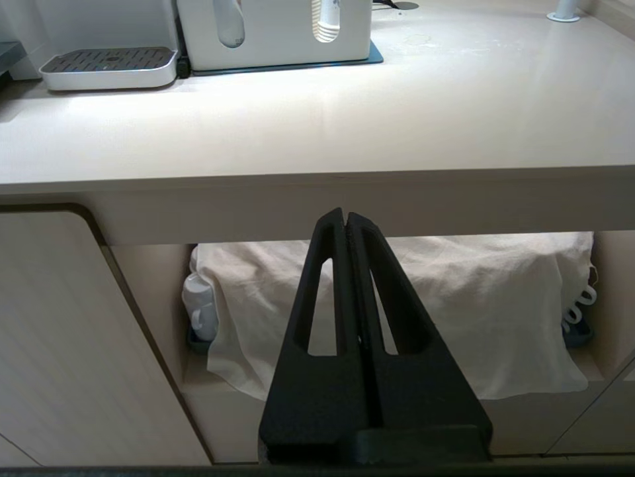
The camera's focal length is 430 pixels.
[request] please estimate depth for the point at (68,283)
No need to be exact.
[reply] 55 cm
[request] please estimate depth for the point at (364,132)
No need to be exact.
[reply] 51 cm
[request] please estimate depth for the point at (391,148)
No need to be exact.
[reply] 49 cm
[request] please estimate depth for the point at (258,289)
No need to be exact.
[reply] 78 cm
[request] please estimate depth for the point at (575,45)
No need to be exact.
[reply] 71 cm
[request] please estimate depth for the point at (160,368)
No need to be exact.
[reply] 70 cm
